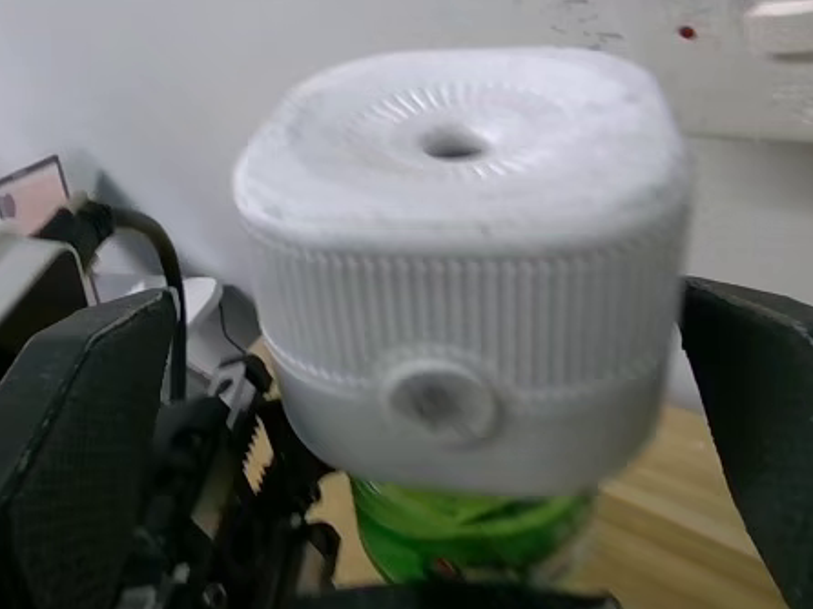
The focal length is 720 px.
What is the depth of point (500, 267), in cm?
7.4
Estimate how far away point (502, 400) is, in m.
0.081
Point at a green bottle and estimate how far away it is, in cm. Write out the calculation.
Location: (420, 535)
Opposite edges: (359, 530), (581, 542)
Span in pixels = √((581 − 359)² + (542 − 530)²) = 222 px
Physical span ≈ 3.7 cm
Distance = focal length × physical span ÷ span in pixels = 720 × 3.7 ÷ 222 = 12.0 cm
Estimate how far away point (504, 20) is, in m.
0.249
